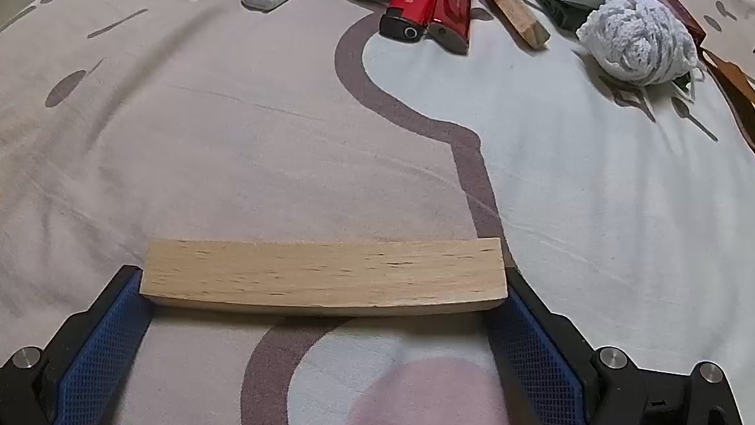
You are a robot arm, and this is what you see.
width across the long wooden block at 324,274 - 0.02 m.
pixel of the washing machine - No washing machine visible.
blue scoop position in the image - Not in this picture.
